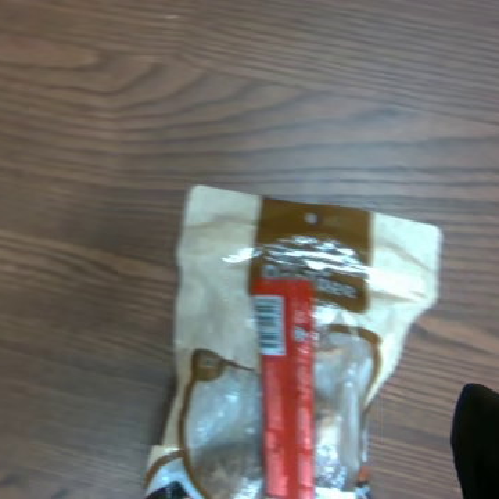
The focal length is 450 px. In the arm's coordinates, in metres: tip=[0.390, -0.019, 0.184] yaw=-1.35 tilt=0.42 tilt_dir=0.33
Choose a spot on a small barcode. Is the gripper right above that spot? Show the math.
Small barcode: pixel (266, 302)
Where the gripper would land: (219, 297)
Error right in the image ≈ 0.026 m
Error up in the image ≈ -0.001 m
Image right, in the arm's axes = (cos(yaw), sin(yaw)) = (cos(-1.35), sin(-1.35)) = (0.219, -0.976)
Image up, in the arm's axes = (-sin(yaw), cos(yaw)) = (0.976, 0.219)
Move = error right × image right + error up × image up = 0.026 × (0.219, -0.976) + (-0.001) × (0.976, 0.219) = (0.005, -0.026) m
New position = tip + move = (0.390, -0.019) + (0.005, -0.026) = (0.395, -0.045) m
Length of the move = √(0.005² + (-0.026)²) = 0.026 m
Lined up (within 0.02 m)? 0.026 ≥ 0.02, so no
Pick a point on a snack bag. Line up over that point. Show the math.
Snack bag: pixel (309, 277)
Where the gripper would land: (219, 297)
Error right in the image ≈ 0.051 m
Error up in the image ≈ 0.012 m
Image right, in the arm's axes = (cos(yaw), sin(yaw)) = (cos(-1.35), sin(-1.35)) = (0.219, -0.976)
Image up, in the arm's axes = (-sin(yaw), cos(yaw)) = (0.976, 0.219)
Move = error right × image right + error up × image up = 0.051 × (0.219, -0.976) + 0.012 × (0.976, 0.219) = (0.023, -0.047) m
New position = tip + move = (0.390, -0.019) + (0.023, -0.047) = (0.413, -0.066) m
Length of the move = √(0.023² + (-0.047)²) = 0.052 m
Lined up before the move (within 0.02 m)? 0.052 ≥ 0.02, so no
